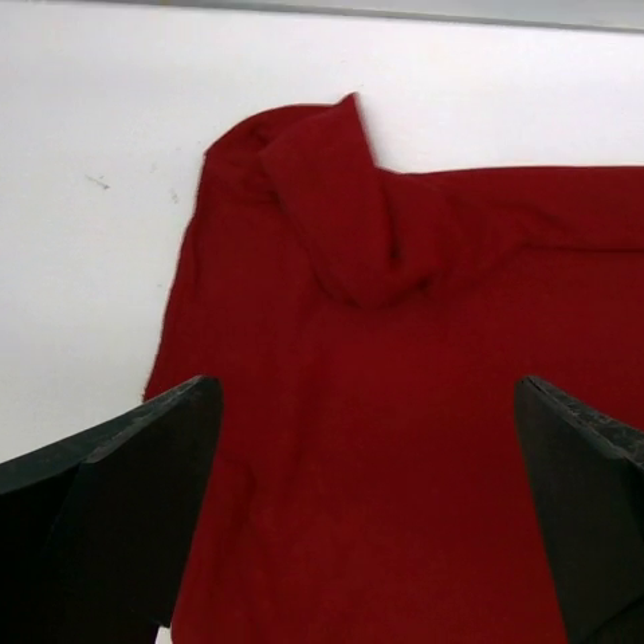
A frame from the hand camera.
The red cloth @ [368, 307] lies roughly 0.163 m from the fingertips.
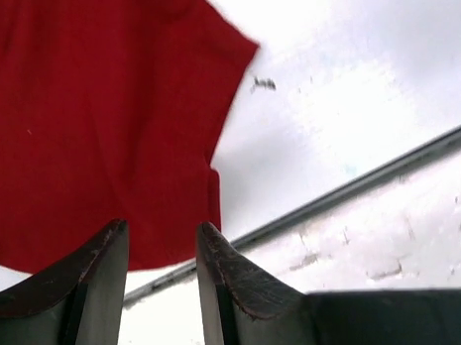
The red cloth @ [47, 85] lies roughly 0.108 m from the fingertips.
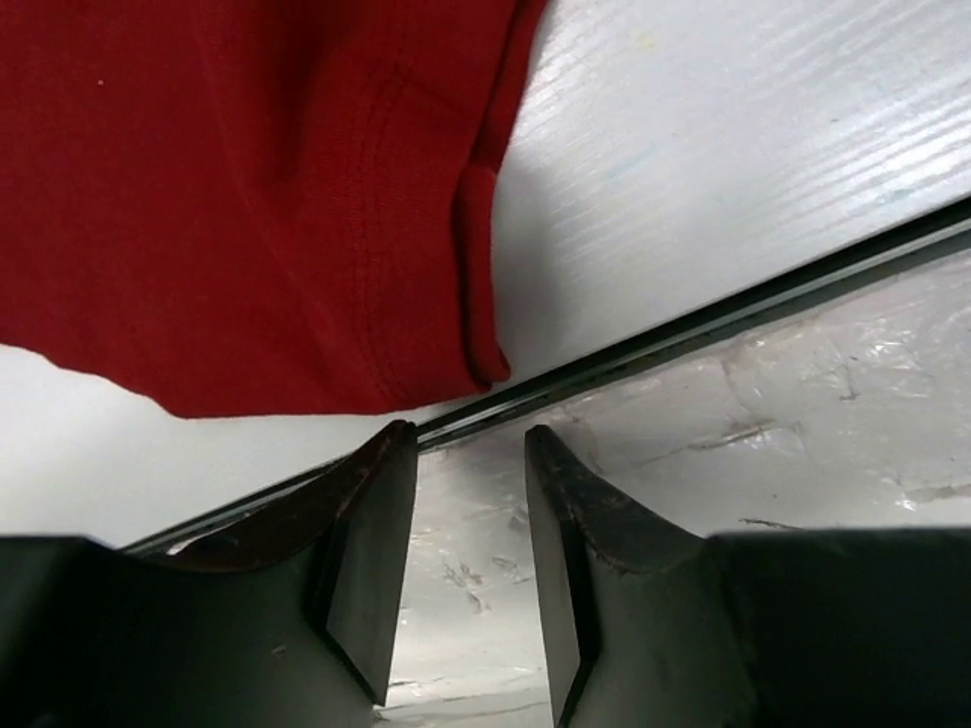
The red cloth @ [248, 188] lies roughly 0.077 m from the fingertips.
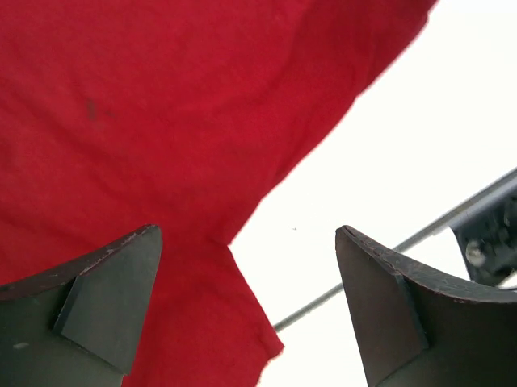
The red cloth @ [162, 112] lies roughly 0.151 m from the fingertips.
